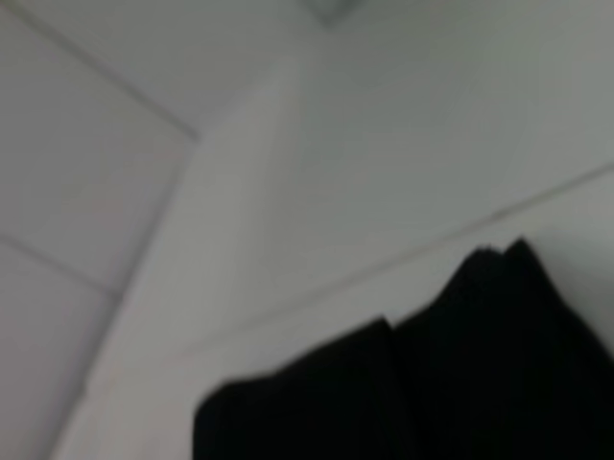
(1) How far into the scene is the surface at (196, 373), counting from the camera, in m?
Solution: roughly 0.631 meters
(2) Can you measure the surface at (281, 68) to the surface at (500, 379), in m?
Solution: roughly 0.807 meters
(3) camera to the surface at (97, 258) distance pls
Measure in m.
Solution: roughly 0.995 meters
